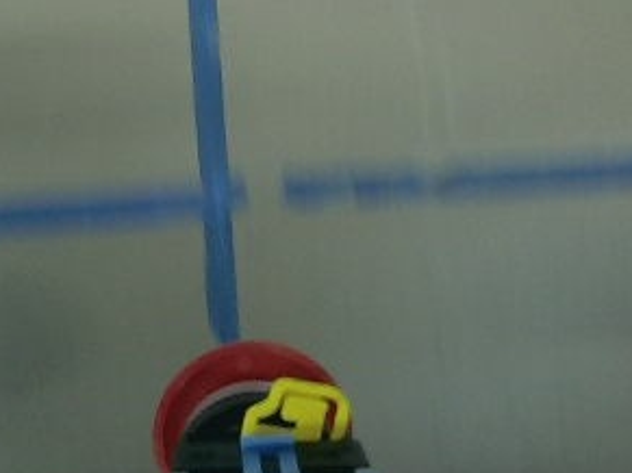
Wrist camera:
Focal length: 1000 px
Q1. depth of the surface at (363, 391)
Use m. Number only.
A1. 0.339

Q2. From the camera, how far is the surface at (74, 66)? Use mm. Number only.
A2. 353

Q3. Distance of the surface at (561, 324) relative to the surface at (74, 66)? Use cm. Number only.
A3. 19.0

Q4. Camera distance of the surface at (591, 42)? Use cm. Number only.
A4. 36.9

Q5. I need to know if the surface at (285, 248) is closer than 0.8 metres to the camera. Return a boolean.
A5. true

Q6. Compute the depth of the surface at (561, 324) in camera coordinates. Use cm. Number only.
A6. 34.9

